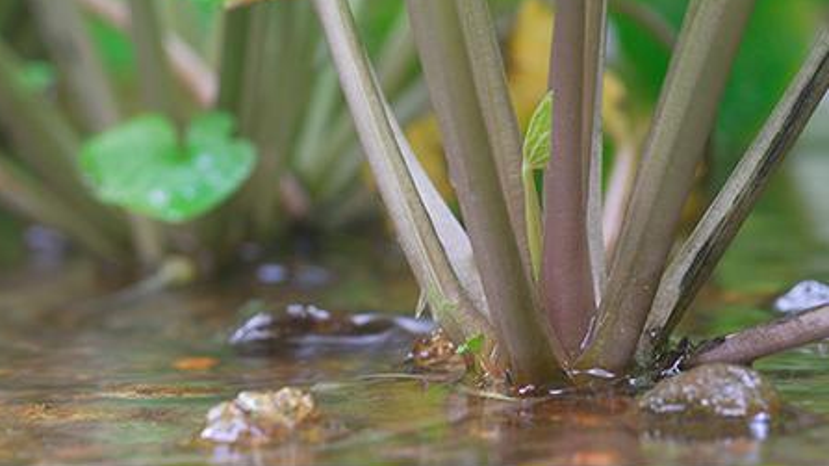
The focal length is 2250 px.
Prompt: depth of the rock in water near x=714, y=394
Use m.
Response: 0.499 m.

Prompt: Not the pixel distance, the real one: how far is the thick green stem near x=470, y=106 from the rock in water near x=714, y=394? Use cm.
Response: roughly 8.4 cm

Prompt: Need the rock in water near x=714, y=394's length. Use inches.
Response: 1.2 in.

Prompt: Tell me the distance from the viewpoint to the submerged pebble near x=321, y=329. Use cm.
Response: Looks like 62.3 cm.

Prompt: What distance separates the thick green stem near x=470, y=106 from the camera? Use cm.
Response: Estimated at 50.8 cm.

